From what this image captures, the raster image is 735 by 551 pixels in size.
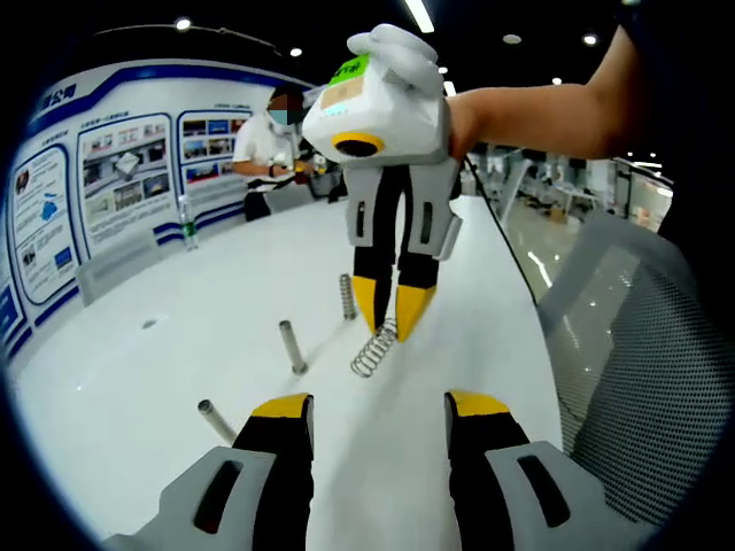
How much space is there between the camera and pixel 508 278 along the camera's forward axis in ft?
1.224

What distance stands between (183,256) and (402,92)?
0.943m

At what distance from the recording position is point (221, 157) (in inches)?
70.67

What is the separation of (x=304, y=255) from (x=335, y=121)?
1.536 ft

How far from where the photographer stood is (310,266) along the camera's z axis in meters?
0.475

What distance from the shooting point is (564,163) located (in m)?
3.608

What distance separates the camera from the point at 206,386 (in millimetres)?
196

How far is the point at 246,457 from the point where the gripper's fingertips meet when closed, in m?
0.076

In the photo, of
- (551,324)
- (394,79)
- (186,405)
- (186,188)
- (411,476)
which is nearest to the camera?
(394,79)

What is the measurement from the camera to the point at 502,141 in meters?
0.179

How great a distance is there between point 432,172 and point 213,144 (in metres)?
2.510

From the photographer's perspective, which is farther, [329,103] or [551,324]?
[551,324]

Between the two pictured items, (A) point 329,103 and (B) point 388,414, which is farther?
(B) point 388,414

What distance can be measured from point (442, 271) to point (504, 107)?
29.6 centimetres

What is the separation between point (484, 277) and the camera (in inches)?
15.06

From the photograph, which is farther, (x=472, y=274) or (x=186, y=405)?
(x=472, y=274)

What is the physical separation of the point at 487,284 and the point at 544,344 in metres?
0.157

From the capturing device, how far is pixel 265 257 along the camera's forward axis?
0.556 m

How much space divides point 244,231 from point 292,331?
2.947ft

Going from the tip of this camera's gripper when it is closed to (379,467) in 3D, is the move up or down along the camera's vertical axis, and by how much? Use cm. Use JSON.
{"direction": "down", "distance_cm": 7.0}

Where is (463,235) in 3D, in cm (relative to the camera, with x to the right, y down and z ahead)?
(23.5, -12.0, 60.5)

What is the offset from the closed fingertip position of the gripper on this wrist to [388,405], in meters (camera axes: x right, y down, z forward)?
(0.009, 0.044, 0.067)

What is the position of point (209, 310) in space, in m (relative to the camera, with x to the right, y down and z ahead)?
(-0.276, 0.049, 0.339)

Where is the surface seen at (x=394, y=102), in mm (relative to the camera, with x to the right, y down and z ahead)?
(9, -81, 88)

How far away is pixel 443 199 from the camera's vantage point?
0.137 m

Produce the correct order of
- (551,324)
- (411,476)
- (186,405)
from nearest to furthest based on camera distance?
1. (411,476)
2. (186,405)
3. (551,324)

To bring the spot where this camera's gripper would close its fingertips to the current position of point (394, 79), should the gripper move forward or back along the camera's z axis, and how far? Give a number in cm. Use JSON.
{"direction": "back", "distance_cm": 3.1}
